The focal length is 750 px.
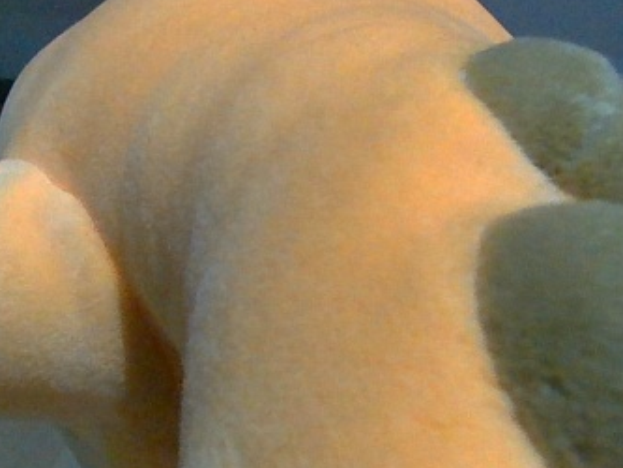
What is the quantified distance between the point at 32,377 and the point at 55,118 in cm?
4.1

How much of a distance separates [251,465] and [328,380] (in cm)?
1.1

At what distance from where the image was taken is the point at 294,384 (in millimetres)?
63

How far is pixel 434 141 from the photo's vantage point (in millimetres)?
68

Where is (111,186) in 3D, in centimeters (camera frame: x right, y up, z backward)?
(-2.8, 0.7, -10.3)

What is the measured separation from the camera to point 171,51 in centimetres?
10.8

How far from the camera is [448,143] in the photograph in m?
0.07

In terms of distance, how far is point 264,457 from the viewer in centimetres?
6.4

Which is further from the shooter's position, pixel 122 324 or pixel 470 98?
pixel 122 324

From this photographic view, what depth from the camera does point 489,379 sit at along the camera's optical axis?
2.41 inches

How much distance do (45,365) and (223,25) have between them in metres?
0.06

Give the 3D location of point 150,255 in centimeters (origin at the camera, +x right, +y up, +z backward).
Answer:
(-2.1, -0.3, -9.6)

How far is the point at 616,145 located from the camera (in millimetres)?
72

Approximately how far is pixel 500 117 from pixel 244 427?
37 mm

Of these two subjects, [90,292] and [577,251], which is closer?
[577,251]

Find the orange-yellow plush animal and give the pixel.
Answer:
(305, 292)

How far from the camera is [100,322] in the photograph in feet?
0.35
